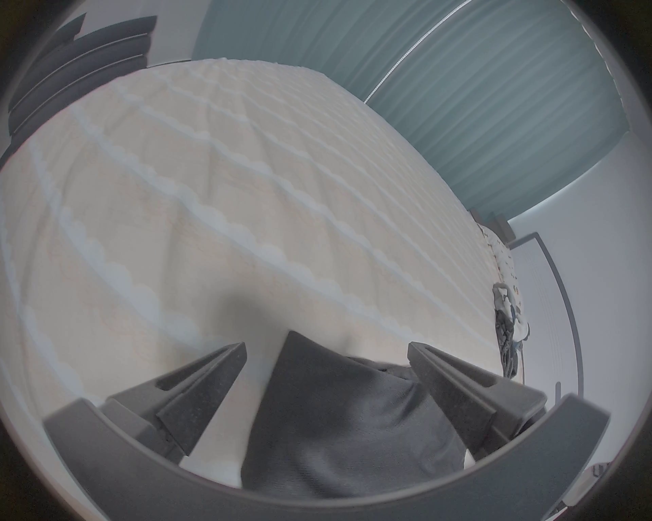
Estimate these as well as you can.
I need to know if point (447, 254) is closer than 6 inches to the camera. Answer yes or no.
no
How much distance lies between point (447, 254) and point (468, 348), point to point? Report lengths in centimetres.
About 21.2 centimetres apart.
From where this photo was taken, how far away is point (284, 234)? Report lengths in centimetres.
14.8 centimetres or so.
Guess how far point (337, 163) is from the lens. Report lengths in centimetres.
The camera is 25.1 centimetres from point (337, 163).
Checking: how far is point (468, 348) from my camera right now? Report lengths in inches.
Point (468, 348) sits about 10.5 inches away.
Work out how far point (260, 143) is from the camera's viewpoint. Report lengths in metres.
About 0.180 metres from the camera.
